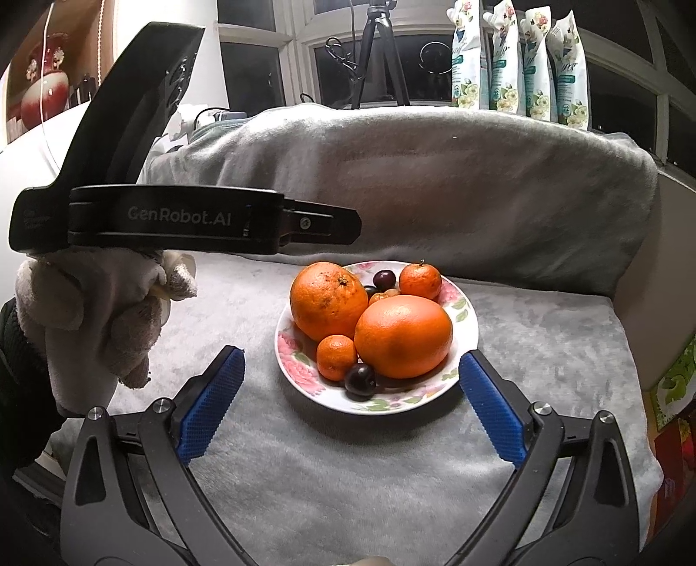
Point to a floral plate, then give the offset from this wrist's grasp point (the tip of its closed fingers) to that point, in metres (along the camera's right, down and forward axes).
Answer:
(300, 370), offset (-0.040, 0.040, 0.074)

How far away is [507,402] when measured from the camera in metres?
0.07

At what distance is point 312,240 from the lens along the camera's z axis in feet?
0.40

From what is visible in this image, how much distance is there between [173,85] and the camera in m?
0.09

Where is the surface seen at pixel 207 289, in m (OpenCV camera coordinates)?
(-0.207, 0.021, 0.350)

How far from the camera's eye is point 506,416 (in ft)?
0.22

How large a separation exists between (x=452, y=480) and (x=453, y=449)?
25mm

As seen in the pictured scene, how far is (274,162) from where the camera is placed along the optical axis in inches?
12.32

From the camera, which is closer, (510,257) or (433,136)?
(433,136)

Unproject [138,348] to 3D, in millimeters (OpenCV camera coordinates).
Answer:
(-100, 34, 94)

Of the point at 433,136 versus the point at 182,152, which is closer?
the point at 433,136

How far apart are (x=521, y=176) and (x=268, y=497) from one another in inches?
13.85

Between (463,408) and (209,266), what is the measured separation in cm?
40.8

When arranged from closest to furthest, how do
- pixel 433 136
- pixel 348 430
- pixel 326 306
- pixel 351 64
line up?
1. pixel 348 430
2. pixel 326 306
3. pixel 433 136
4. pixel 351 64

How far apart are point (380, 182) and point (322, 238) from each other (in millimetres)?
182

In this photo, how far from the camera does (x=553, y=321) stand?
222mm

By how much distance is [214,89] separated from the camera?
531 mm

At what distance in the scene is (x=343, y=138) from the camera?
0.26 meters
